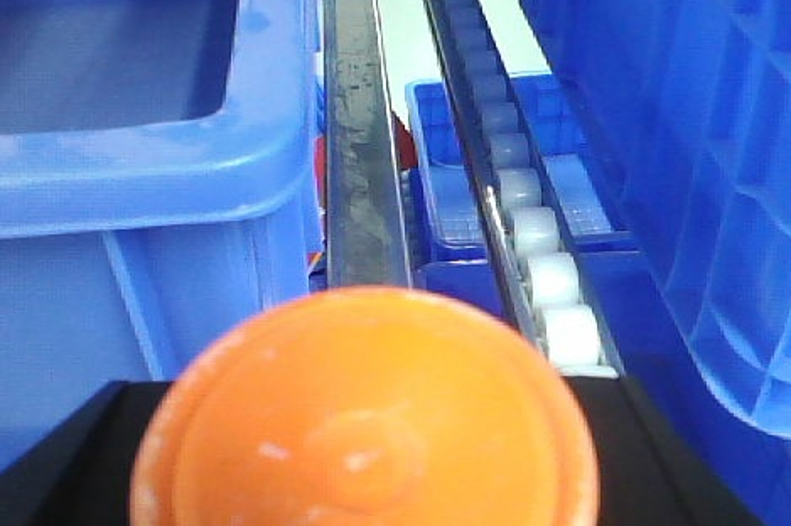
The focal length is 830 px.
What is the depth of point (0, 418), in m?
0.227
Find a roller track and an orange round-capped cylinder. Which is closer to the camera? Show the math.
Roller track: pixel (513, 201), depth ≈ 43.7 cm
Orange round-capped cylinder: pixel (365, 476), depth ≈ 7.7 cm
Comparison: 7.7 < 43.7
Closer: orange round-capped cylinder
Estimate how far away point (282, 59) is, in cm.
19.7
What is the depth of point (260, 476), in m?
0.078
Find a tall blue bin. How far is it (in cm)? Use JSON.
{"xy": [749, 166], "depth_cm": 28.2}
